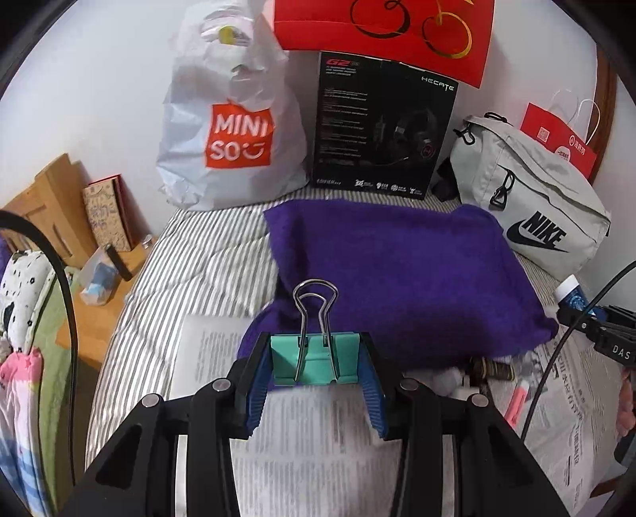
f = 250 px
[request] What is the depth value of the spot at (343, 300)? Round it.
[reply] About 25 cm
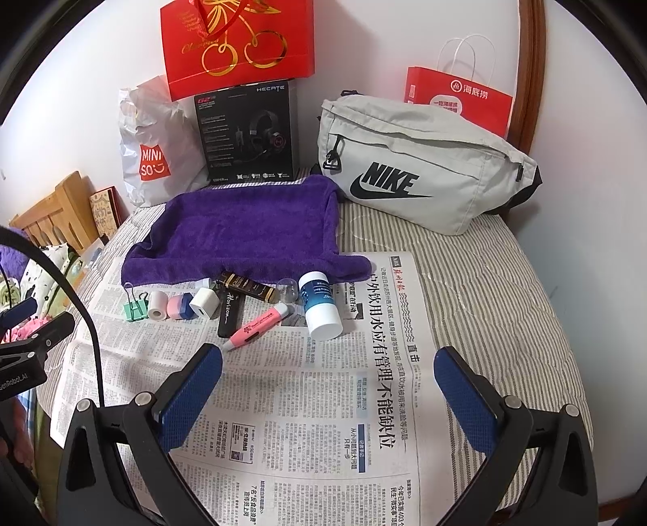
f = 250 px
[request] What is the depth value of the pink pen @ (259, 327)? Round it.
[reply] About 27 cm
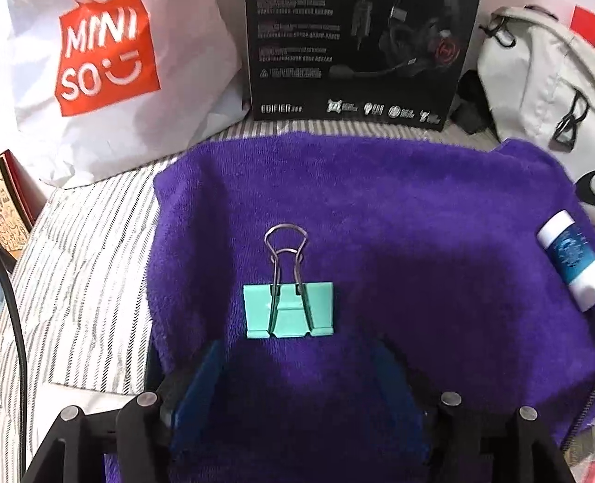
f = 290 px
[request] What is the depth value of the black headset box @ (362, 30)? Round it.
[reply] About 19 cm
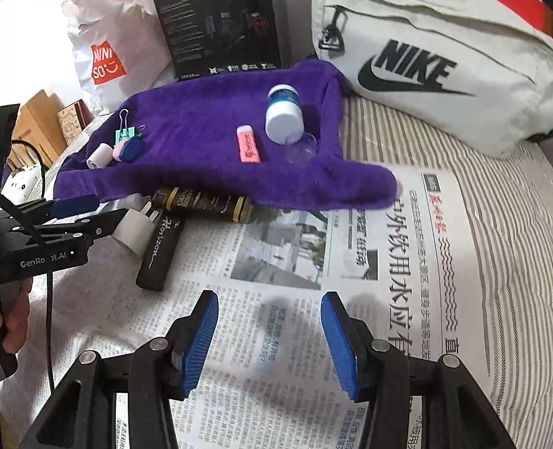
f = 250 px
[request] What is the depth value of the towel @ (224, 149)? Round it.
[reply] About 24 cm
